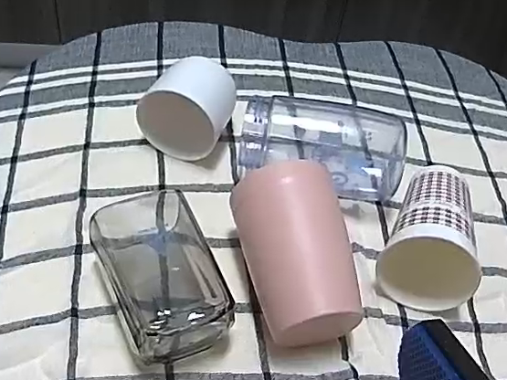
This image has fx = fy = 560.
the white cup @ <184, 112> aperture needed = 8.5 centimetres
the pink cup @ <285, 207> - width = 6.8 centimetres
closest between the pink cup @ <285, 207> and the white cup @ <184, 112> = the pink cup
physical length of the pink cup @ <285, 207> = 11.9 centimetres
